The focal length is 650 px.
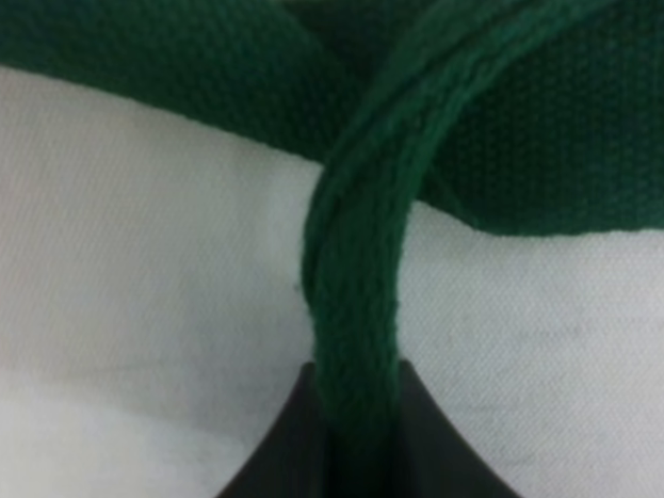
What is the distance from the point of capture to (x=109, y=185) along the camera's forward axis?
131 mm

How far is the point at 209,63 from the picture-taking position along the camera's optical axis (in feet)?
0.362

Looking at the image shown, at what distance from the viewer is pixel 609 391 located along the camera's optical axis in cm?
13.7

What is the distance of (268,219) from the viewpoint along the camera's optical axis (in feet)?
0.431

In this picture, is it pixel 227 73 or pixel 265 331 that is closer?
pixel 227 73

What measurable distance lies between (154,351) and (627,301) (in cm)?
9.9

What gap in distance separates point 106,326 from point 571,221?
0.096 m

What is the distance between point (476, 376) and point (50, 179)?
0.097 metres

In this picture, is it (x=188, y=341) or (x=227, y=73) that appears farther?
(x=188, y=341)

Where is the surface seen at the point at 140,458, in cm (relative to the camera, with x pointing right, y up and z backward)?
(-4.3, -4.6, -14.6)

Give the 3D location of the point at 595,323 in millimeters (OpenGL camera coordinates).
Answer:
(54, -15, -134)

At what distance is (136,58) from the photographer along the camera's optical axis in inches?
4.37

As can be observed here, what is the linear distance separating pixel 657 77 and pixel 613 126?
0.010m

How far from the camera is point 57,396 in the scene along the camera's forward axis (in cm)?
14.3

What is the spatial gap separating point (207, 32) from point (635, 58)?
72 mm

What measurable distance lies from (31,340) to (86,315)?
0.046 feet

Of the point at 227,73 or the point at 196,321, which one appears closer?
the point at 227,73

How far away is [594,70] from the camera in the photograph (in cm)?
11.0

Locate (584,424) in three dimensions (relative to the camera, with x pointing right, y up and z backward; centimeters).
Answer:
(5.4, -3.7, -13.9)

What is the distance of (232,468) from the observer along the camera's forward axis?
145 mm

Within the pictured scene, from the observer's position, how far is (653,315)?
0.437 feet
